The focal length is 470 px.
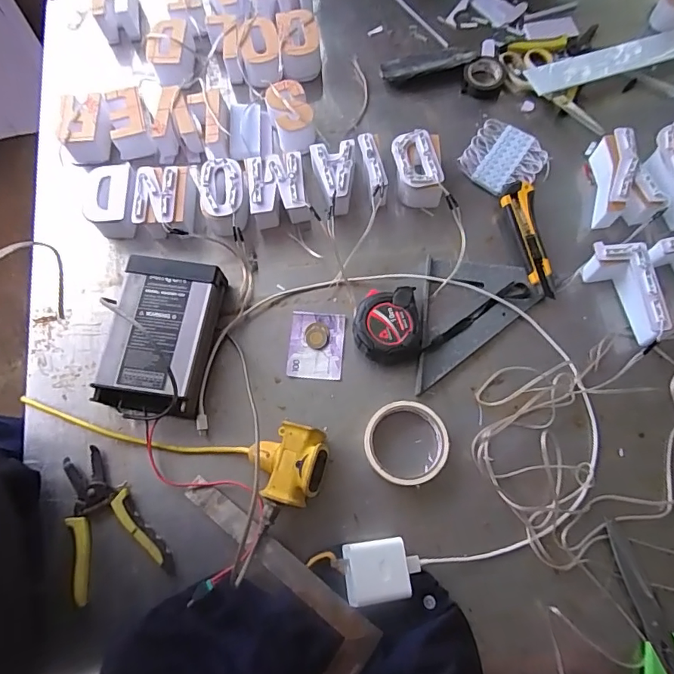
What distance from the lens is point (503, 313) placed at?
58.0cm

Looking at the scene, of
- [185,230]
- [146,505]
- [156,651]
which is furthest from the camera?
[185,230]

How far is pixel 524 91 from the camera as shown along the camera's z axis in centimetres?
68.8

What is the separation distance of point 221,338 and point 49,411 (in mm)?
215

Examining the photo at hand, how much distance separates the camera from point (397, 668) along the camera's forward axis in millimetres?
432

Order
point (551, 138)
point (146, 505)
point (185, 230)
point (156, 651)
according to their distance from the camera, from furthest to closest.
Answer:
point (551, 138)
point (185, 230)
point (146, 505)
point (156, 651)

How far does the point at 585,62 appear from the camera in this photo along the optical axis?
68.8 cm

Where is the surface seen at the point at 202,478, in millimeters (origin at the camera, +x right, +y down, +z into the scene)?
(-151, 159, 526)

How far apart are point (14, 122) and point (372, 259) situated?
1.775 meters

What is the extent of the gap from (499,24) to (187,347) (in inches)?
26.89

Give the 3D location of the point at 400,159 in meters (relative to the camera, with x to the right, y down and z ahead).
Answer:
(0.081, -0.228, 0.603)

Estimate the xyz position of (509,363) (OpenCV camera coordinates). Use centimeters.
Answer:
(20.9, 3.2, 56.6)

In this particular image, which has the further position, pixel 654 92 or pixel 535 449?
pixel 654 92

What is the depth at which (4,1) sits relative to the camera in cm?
139.9

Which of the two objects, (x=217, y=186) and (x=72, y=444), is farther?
(x=217, y=186)

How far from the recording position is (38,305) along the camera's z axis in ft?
1.971

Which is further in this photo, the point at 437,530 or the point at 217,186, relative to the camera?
the point at 217,186

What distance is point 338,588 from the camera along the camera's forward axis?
0.463m

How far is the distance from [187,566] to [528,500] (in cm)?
37.3

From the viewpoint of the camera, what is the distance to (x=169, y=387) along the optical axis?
51.3 centimetres

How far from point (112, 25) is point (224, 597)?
834mm

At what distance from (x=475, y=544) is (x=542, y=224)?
39.9 cm

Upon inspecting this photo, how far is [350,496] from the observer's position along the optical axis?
547 millimetres
